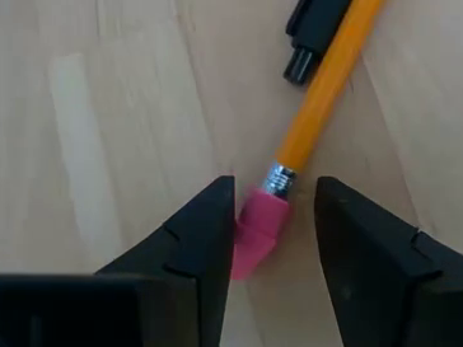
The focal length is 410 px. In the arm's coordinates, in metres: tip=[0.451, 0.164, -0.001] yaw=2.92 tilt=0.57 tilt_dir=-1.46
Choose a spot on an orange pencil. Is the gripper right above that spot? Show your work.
Orange pencil: at (263, 215)
Spot straight below the gripper: (278, 197)
Error right in the image ≈ -0.004 m
Error up in the image ≈ -0.005 m
Image right, in the arm's axes = (cos(yaw), sin(yaw)) = (cos(2.92), sin(2.92)) = (-0.976, 0.220)
Image up, in the arm's axes = (-sin(yaw), cos(yaw)) = (-0.220, -0.976)
Move = error right × image right + error up × image up = -0.004 × (-0.976, 0.220) + (-0.005) × (-0.220, -0.976) = (0.005, 0.004) m
Target = tip + move = (0.451, 0.164) + (0.005, 0.004) = (0.456, 0.168) m
Length of the move = √(0.005² + 0.004²) = 0.006 m
Lined up (within 0.02 m)? 0.006 < 0.02, so yes
